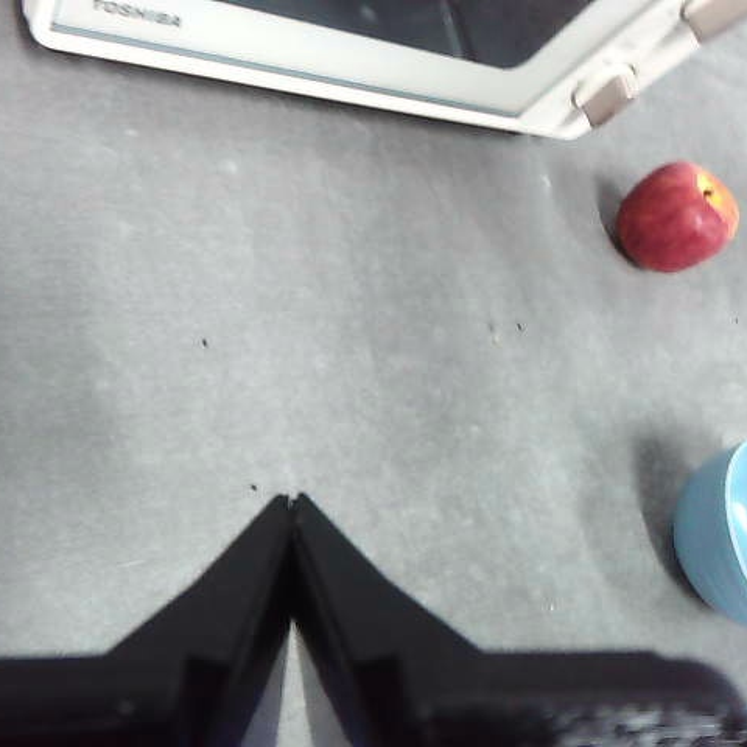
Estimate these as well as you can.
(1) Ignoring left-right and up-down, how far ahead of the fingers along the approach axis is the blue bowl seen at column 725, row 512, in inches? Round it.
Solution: 9 inches
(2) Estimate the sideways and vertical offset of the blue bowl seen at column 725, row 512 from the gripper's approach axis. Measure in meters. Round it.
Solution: Right by 0.24 meters, down by 0.14 meters
